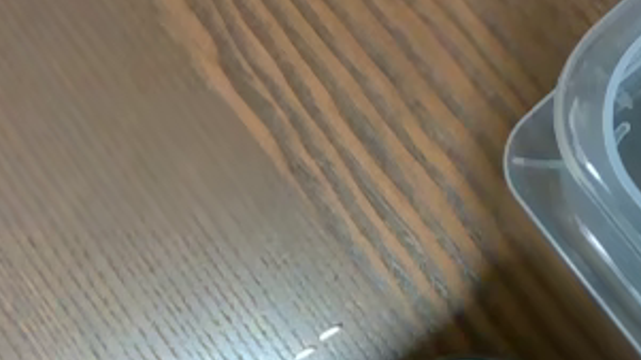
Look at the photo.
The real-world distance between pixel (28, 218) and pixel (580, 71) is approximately 7.5 in.
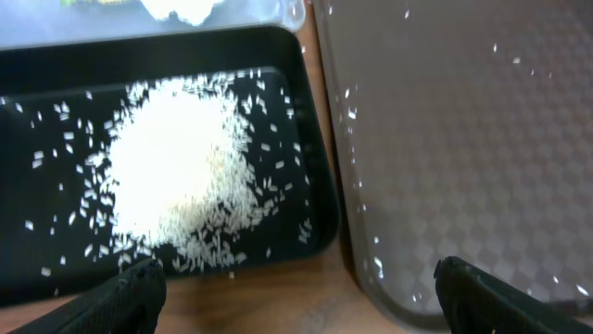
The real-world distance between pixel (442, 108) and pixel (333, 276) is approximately 6.9 in.
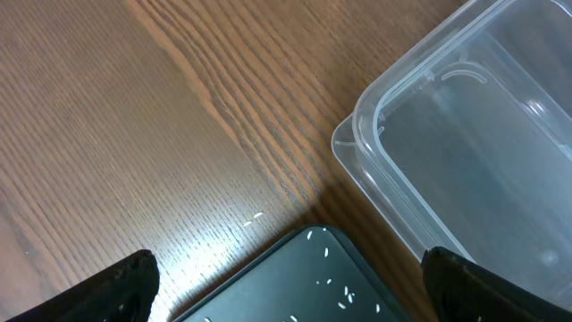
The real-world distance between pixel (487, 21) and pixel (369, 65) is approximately 3.7 in.
